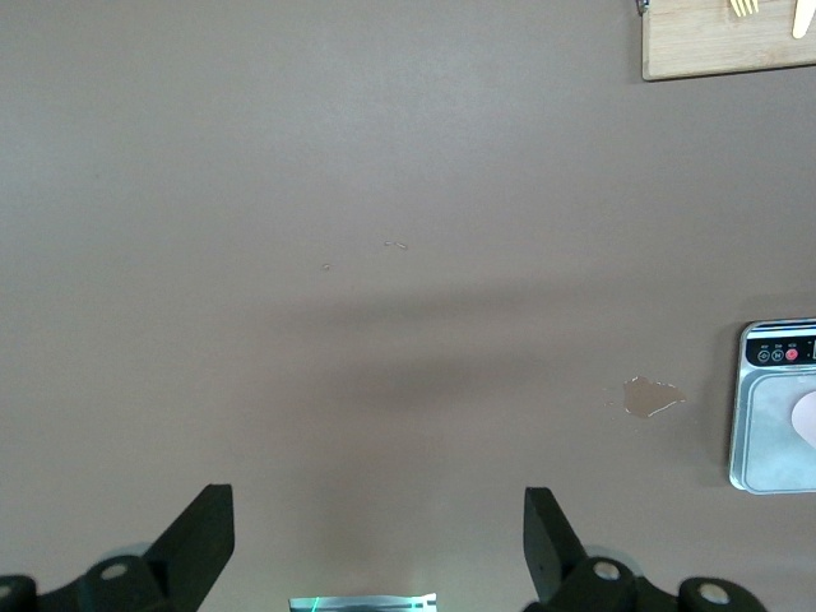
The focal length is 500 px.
Can the hand, opened 2 centimetres, get around the stain @ column 647, row 398? True or false? False
Range to the scale @ column 774, row 402, in centimetres? 52.8
